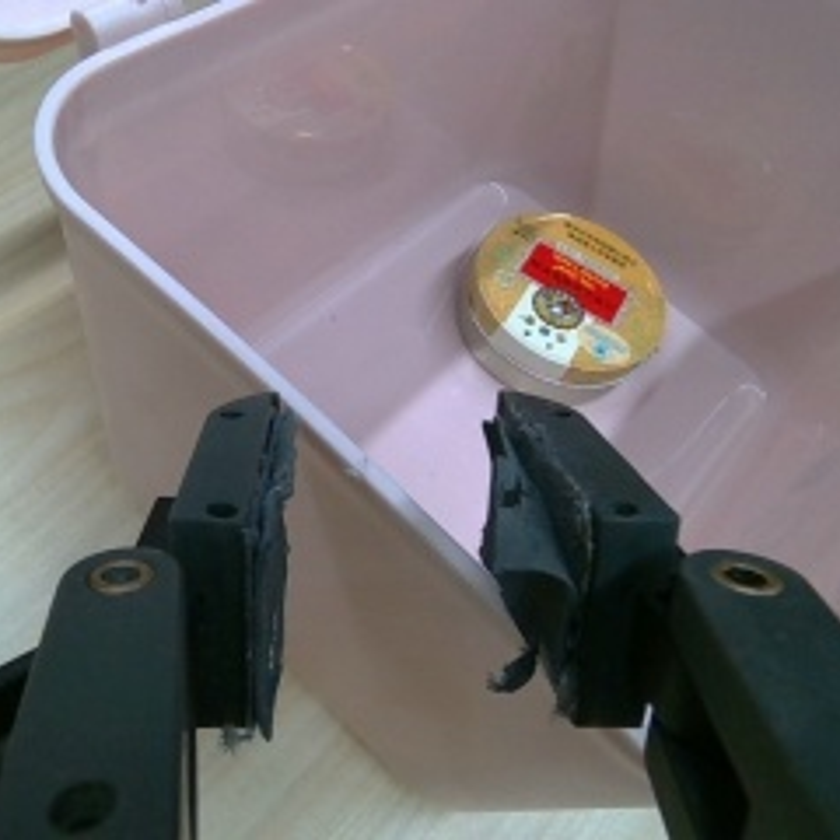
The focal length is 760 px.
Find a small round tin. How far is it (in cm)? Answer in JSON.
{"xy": [565, 299], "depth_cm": 26.4}
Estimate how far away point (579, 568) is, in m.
0.077
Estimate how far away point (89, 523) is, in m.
0.224
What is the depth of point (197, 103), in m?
0.172
